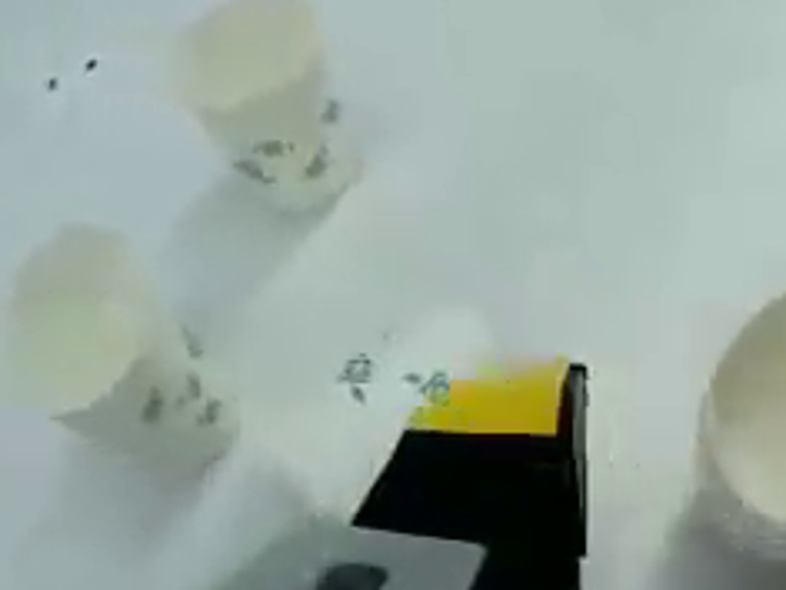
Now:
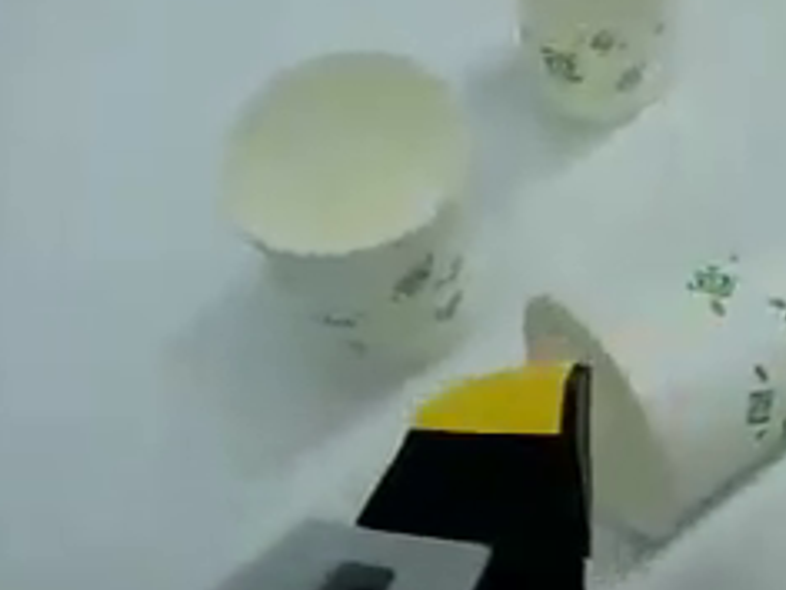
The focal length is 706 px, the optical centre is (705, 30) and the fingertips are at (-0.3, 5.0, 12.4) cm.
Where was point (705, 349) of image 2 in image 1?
[349, 434]
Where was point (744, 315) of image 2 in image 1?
[382, 397]
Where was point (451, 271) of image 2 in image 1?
[188, 390]
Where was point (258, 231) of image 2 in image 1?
[33, 397]
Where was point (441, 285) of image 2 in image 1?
[183, 403]
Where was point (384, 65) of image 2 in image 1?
[86, 231]
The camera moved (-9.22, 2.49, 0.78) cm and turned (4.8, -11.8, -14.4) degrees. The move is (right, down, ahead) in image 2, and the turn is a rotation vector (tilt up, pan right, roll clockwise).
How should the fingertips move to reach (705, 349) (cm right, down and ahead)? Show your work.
Match in image 1: (349, 434)
Lens distortion: too large to triangulate
Estimated depth ≈ 16.0 cm
Right of the camera ≈ 0.0 cm
Down from the camera ≈ 7.8 cm
From the fingertips = (right, down, depth) − fingertips = (0.0, 7.8, 16.0) − (-0.3, 5.0, 12.4) = (0.3, 2.8, 3.6) cm
Would the fingertips close on that exact spot? no
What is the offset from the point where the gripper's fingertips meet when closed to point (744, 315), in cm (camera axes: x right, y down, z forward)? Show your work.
Match in image 1: (382, 397)
Lens distortion: too large to triangulate
Estimated depth ≈ 17.1 cm
Right of the camera ≈ 1.0 cm
Down from the camera ≈ 7.3 cm
From the fingertips = (right, down, depth) − fingertips = (1.0, 7.3, 17.1) − (-0.3, 5.0, 12.4) = (1.3, 2.3, 4.7) cm
Would the fingertips close on that exact spot? no
